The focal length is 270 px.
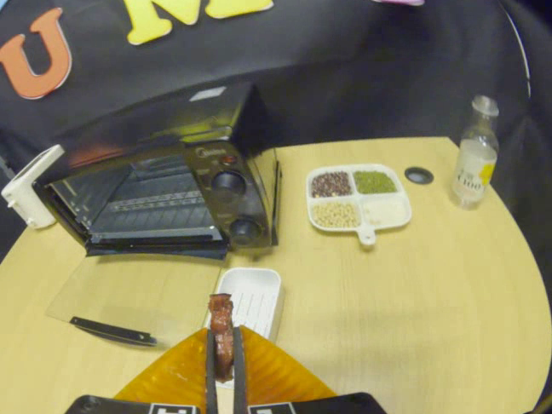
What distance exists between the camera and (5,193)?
422 millimetres

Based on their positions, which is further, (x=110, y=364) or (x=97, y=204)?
(x=97, y=204)

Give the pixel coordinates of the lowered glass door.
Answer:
(124, 302)

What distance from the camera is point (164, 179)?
0.50 metres

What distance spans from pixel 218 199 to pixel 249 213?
0.137 feet

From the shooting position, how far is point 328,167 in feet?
1.65

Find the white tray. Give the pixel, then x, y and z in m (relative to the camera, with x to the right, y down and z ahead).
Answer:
(260,285), at (-0.016, 0.105, 0.308)

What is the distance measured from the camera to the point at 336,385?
21.5 cm

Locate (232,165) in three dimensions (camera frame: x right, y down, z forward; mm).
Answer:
(-42, -47, 266)

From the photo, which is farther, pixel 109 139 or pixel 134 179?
pixel 134 179

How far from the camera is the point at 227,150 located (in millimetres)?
254

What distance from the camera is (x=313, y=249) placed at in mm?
368

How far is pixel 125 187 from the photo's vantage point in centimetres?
48.9

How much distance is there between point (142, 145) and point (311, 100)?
45.0cm

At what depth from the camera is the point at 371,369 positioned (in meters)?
0.22

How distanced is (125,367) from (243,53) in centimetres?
69.4

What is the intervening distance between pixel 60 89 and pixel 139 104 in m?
0.26

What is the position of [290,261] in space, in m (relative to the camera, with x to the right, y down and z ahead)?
(0.021, 0.081, 0.358)

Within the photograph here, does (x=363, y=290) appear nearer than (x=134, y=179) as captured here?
Yes

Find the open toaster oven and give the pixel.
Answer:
(168, 192)
